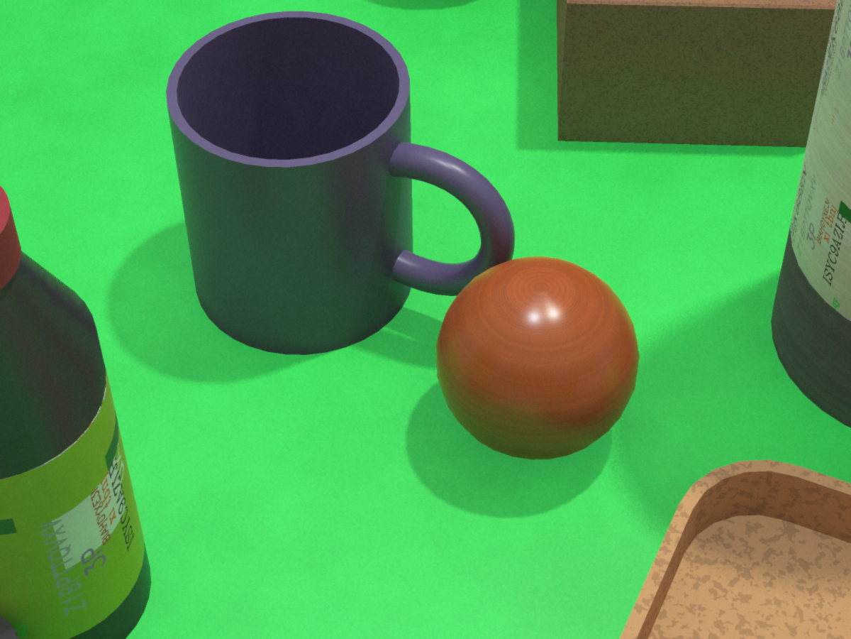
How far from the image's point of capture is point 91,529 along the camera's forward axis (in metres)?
0.41

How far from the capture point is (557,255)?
0.54 meters

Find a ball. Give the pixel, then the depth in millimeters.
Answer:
(537, 358), 443 millimeters

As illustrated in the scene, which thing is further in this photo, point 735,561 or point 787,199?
point 787,199

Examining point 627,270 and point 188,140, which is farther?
point 627,270

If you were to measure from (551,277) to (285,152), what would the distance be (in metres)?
0.12

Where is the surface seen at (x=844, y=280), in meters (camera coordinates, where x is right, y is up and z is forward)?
(0.114, 0.011, 0.458)

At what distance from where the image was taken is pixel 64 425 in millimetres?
376

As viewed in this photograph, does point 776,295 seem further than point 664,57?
No

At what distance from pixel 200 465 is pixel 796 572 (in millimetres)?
169

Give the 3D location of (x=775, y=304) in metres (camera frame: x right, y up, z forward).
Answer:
(0.106, 0.005, 0.511)

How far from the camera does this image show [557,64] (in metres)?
0.60

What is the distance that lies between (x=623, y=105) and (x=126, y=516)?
0.765ft

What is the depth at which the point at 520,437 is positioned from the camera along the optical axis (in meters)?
0.45

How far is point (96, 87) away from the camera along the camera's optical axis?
0.60m

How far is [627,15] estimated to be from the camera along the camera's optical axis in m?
0.54

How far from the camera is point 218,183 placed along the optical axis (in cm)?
46.6

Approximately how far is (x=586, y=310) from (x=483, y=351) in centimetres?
3.0
